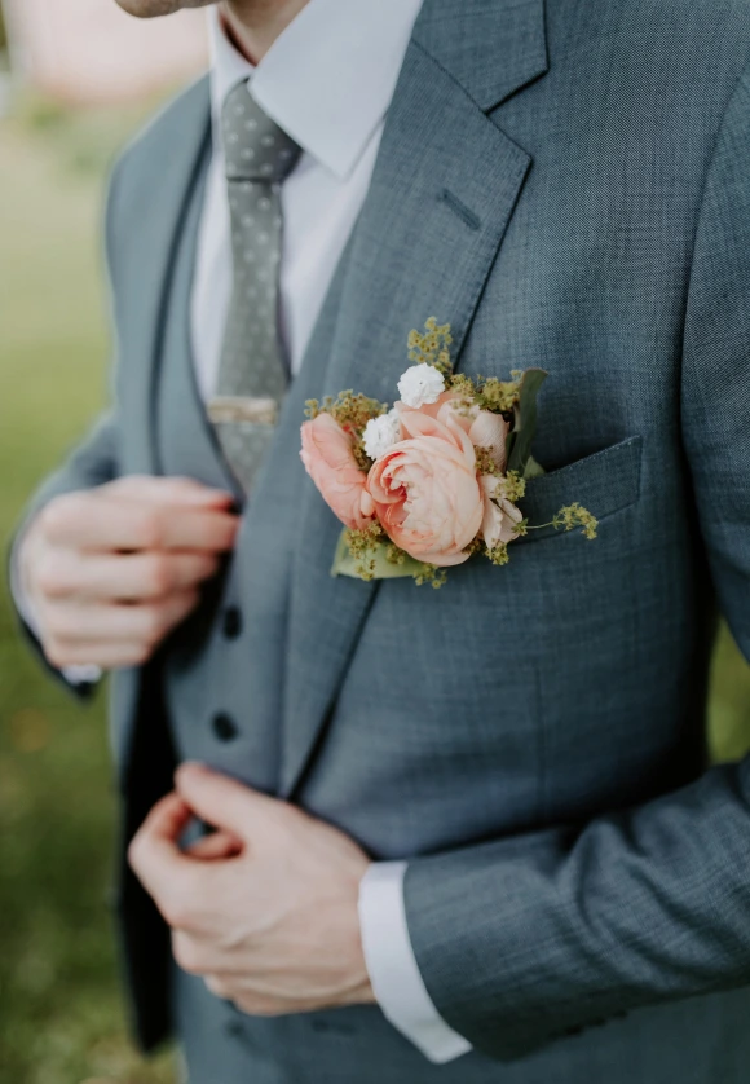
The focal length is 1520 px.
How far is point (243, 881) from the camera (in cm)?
67.2
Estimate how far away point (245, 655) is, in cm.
69.4
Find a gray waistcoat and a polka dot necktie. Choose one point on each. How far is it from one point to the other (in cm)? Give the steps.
Gray waistcoat: pixel (223, 622), depth ≈ 71.3 cm
Polka dot necktie: pixel (251, 285), depth ≈ 70.2 cm
Offset in the image plane ≈ 15.7 cm
Depth offset = 71.3 − 70.2 = 1.1 cm
Straight-line distance = √(offset in the image plane² + depth offset²) = √(15.7² + 1.1²) = 15.7 cm
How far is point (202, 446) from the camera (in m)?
0.722
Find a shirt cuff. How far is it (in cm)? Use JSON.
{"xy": [401, 965], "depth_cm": 64.8}
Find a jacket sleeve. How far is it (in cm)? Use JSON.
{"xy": [74, 475], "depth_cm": 86.8}
